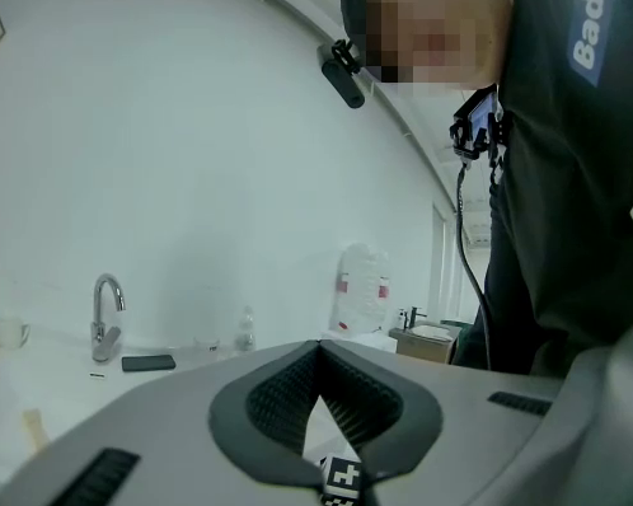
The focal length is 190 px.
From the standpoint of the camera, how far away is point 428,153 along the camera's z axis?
2.174 m

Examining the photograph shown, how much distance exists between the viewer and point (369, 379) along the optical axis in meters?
0.070

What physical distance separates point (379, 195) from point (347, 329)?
103.2cm

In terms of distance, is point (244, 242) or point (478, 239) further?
point (478, 239)

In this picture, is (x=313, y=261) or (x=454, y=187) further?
(x=454, y=187)

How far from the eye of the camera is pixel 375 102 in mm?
1543

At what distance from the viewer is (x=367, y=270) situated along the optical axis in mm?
966

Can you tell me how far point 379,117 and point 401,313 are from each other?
1862mm

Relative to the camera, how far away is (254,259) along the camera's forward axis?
2.425 feet

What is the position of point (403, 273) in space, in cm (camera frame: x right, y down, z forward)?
(81.2, 19.8, 169.6)

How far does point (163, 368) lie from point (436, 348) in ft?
5.537

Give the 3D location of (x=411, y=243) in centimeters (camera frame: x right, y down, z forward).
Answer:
(97.2, -9.6, 184.9)

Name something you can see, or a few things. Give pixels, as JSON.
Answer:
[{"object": "chrome tap", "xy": [102, 341]}]

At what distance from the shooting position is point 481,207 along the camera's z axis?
10.281 feet

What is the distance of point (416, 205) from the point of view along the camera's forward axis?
2.035 m

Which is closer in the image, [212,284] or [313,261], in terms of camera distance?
[212,284]

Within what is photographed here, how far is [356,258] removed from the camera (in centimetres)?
101.3

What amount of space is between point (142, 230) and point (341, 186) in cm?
100.0
